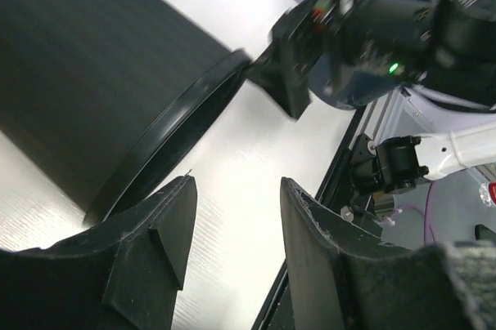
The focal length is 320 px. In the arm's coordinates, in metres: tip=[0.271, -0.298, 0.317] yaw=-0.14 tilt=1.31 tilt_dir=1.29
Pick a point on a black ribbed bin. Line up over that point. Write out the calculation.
Black ribbed bin: at (101, 81)
Spot straight below the gripper: (134, 238)
Gap right in the image ≈ -0.067 m
Gap up in the image ≈ 0.090 m
Image right, in the arm's axes = (cos(yaw), sin(yaw)) = (cos(-0.14), sin(-0.14)) = (0.990, -0.140)
Image up, in the arm's axes = (-sin(yaw), cos(yaw)) = (0.140, 0.990)
Move = gap right · image right + gap up · image up = -0.067 · (0.990, -0.140) + 0.090 · (0.140, 0.990) = (-0.054, 0.098) m
Target = tip + move = (0.271, -0.298) + (-0.054, 0.098) = (0.217, -0.200) m
Distance to move = √((-0.054)² + 0.098²) = 0.112 m
Lined up before the move (within 0.02 m)? 0.112 ≥ 0.02, so no
